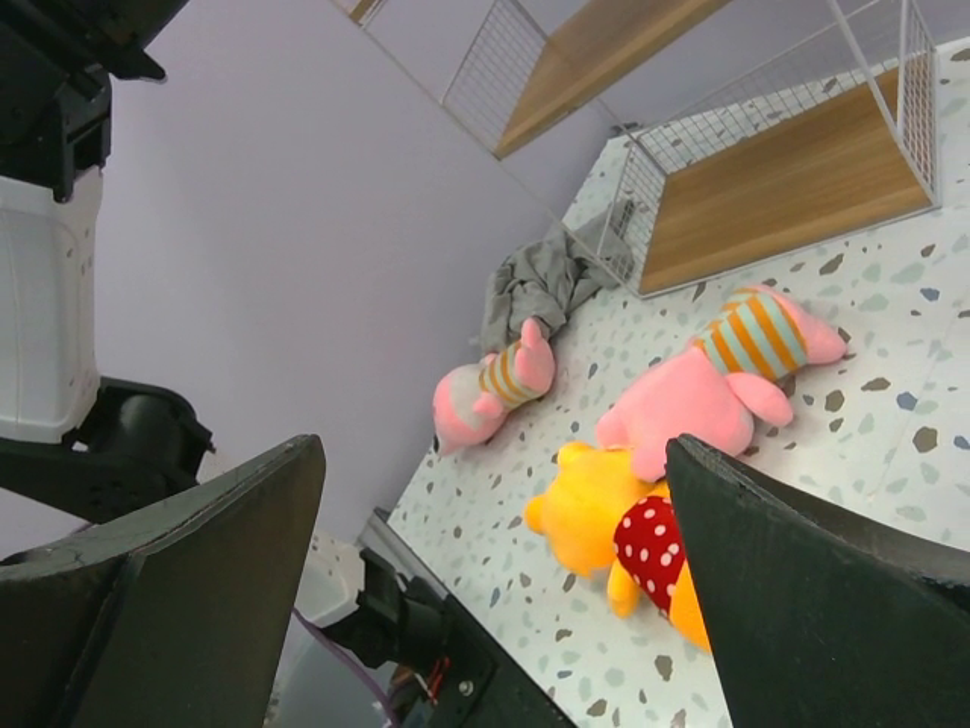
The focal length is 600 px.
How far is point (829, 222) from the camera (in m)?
0.532
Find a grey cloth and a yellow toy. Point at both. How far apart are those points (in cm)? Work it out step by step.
Grey cloth: pixel (543, 281), depth ~ 78.4 cm
Yellow toy: pixel (603, 519), depth ~ 46.8 cm
Gap in the image plane ~ 23.6 cm
Depth gap = 78.4 - 46.8 = 31.6 cm
Straight-line distance = sqrt(gap in the image plane**2 + depth gap**2) = sqrt(23.6**2 + 31.6**2) = 39.4 cm
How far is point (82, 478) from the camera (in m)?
0.392
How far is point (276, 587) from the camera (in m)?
0.118
